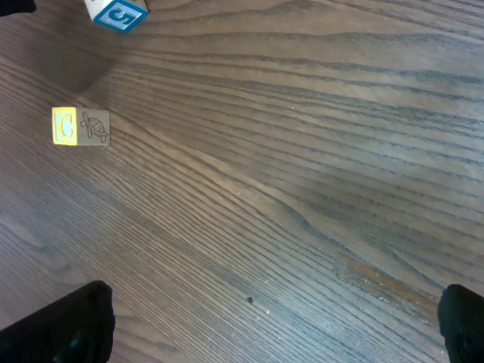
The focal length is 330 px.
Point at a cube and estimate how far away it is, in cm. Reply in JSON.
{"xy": [81, 124], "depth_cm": 25.6}
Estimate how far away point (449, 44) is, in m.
0.17
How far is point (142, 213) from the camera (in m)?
0.27
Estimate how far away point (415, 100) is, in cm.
18.1
